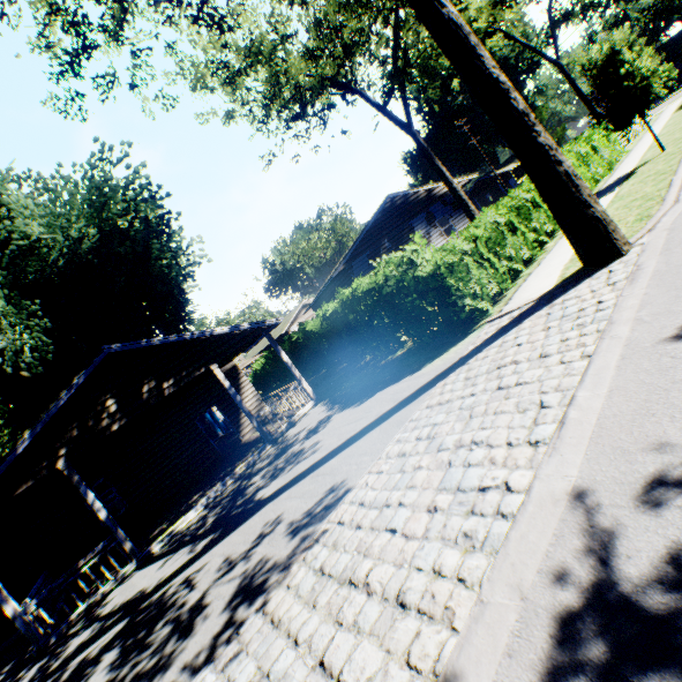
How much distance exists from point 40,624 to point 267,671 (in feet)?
31.2

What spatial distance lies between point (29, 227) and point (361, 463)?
2512cm

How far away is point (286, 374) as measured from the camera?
29.7 meters

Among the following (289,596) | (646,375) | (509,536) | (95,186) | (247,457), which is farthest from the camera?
(95,186)

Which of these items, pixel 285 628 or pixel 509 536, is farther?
pixel 285 628

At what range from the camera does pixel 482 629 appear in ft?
9.22

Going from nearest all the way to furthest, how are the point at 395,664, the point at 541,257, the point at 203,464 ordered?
the point at 395,664 < the point at 541,257 < the point at 203,464

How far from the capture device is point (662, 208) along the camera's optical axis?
8359 mm

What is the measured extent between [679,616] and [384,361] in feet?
37.9

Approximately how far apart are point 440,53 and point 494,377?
2007 centimetres

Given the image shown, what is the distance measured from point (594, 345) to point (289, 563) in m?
5.40

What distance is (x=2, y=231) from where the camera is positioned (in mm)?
19143

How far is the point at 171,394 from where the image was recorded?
12.8 meters

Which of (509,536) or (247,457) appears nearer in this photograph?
(509,536)

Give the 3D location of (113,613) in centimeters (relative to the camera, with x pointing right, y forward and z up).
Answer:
(-517, 852, -619)

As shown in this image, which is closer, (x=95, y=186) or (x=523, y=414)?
(x=523, y=414)

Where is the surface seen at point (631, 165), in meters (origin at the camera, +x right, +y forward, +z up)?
(12.76, 16.10, 7.70)

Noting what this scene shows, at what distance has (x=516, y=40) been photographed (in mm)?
31499

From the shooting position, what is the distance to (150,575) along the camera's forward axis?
9240mm

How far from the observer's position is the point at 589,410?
4169 millimetres

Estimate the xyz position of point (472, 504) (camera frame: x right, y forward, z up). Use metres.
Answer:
(1.41, 4.00, -1.75)

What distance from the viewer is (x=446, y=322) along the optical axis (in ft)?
35.6

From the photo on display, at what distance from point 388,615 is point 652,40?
329 feet
